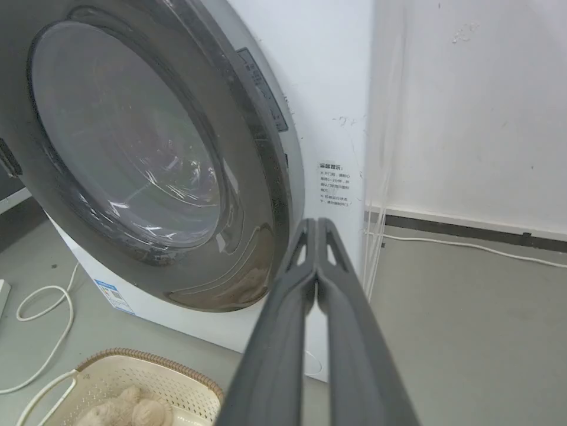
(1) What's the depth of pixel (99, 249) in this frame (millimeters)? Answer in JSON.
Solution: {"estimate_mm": 505}
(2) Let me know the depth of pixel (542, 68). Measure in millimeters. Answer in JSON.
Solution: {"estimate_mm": 546}
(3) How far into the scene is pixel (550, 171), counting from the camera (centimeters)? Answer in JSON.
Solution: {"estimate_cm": 64.8}
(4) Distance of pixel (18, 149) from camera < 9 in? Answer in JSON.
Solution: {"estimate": false}
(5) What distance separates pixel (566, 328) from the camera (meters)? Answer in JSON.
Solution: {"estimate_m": 0.585}
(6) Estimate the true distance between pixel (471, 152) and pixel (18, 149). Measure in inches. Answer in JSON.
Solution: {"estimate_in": 35.8}
